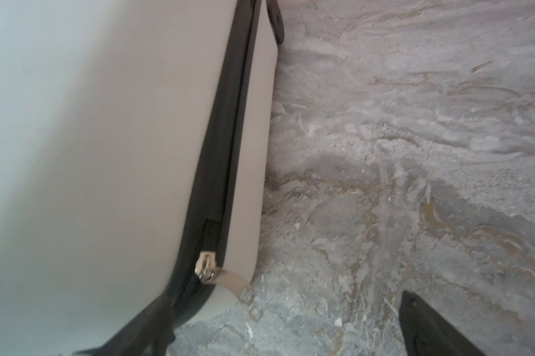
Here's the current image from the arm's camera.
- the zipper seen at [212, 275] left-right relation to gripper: left
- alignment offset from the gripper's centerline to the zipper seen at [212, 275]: left: 3.9 centimeters, then down: 2.0 centimeters
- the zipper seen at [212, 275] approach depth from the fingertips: 3.4 centimeters
